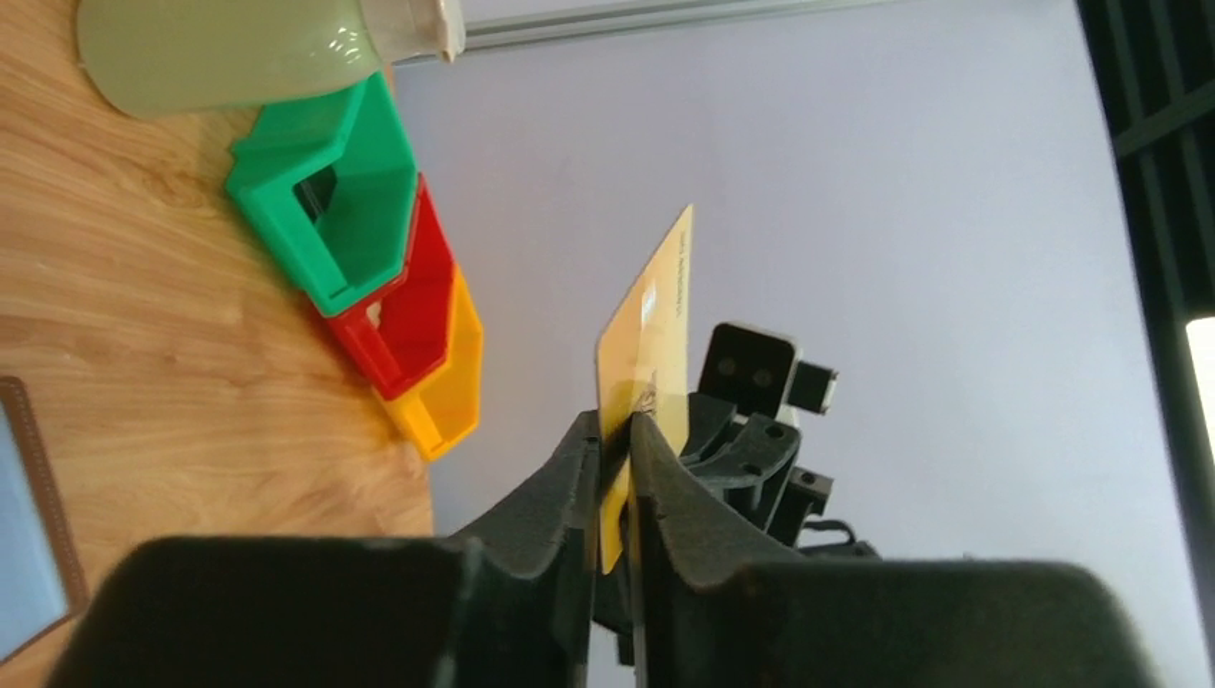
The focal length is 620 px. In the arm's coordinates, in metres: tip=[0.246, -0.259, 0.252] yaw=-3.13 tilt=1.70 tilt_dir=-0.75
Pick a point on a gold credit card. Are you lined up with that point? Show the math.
Gold credit card: pixel (644, 340)
Spot straight below the gripper: left of the image
Offset right in the image ≈ -0.019 m, ignoring height (the point only appears right of the landing spot because of the viewpoint)
Offset up in the image ≈ -0.009 m
Image right, in the arm's axes = (cos(yaw), sin(yaw)) = (cos(-3.13), sin(-3.13)) = (-1.000, -0.012)
Image up, in the arm's axes = (-sin(yaw), cos(yaw)) = (0.012, -1.000)
Move = offset right × image right + offset up × image up = -0.019 × (-1.000, -0.012) + (-0.009) × (0.012, -1.000) = (0.019, 0.009) m
Goal = tip + move = (0.246, -0.259) + (0.019, 0.009) = (0.265, -0.250) m
Length of the move = √(0.019² + 0.009²) = 0.021 m
Lined up (within 0.02 m)? 0.021 ≥ 0.02, so no
